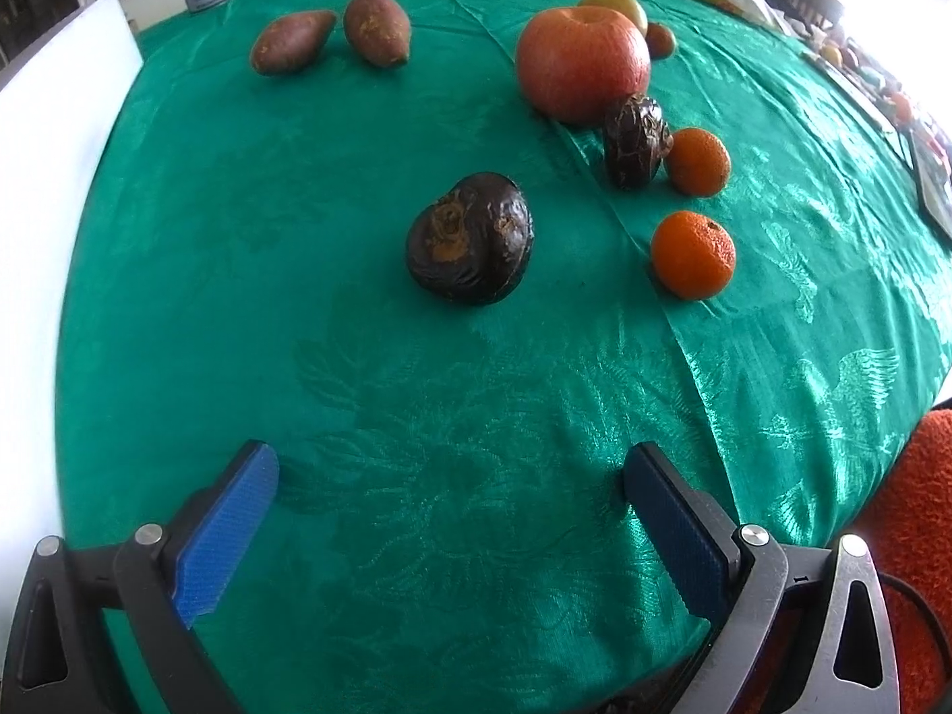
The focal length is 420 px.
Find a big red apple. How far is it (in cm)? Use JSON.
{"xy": [581, 58], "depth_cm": 14.5}
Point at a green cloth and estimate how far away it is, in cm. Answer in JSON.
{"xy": [446, 572], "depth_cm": 9.8}
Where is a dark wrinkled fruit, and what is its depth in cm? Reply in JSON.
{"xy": [469, 244], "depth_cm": 11.8}
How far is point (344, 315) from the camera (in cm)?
13.5
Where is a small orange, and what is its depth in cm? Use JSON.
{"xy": [694, 256], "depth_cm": 12.0}
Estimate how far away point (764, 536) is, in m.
0.060
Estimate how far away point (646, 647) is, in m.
0.083
